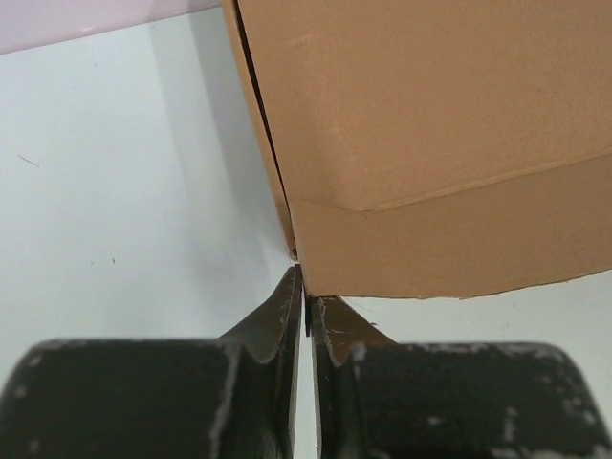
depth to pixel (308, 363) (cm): 21.4
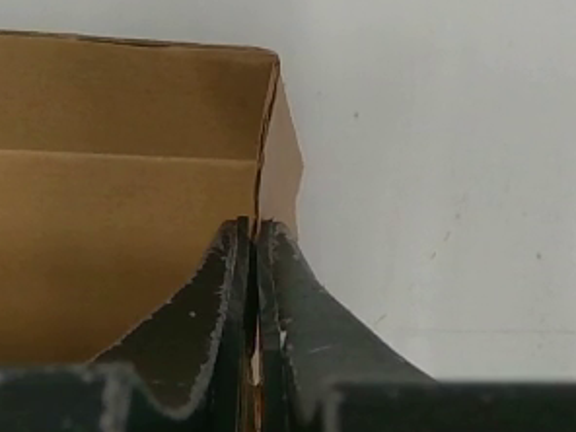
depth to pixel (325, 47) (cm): 35.3
